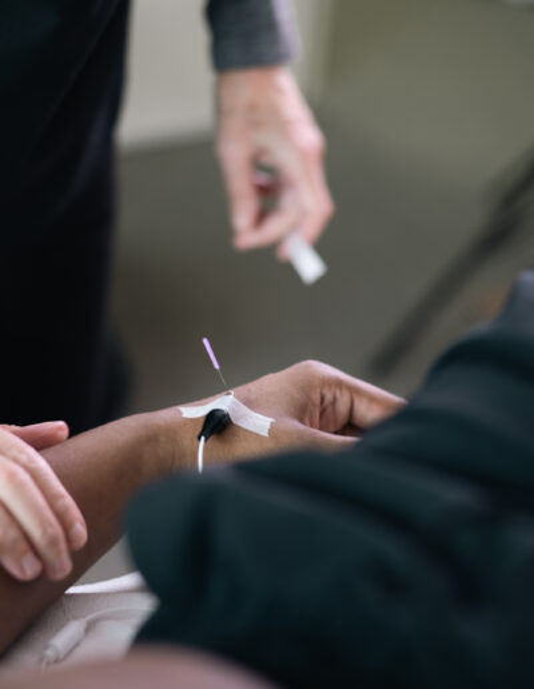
Q1. How wide is the white object in hand from the gripper's point of view?
A1. approx. 0.7 in

Q2. gripper aperture needed for the white medical tape at <234, 414>?
A2. approx. 0.5 in

Q3. Based on this photo, what's the distance between the white object in hand at <305, 258> and the white medical tape at <234, 414>?
A3. approx. 6.7 in

